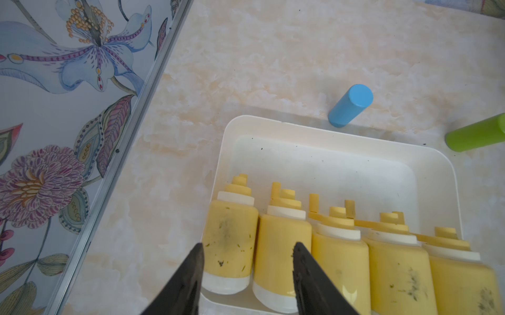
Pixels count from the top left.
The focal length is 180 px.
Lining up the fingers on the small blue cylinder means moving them 0.125 m right and 0.047 m up.
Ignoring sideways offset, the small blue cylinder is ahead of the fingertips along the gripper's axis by 0.150 m.
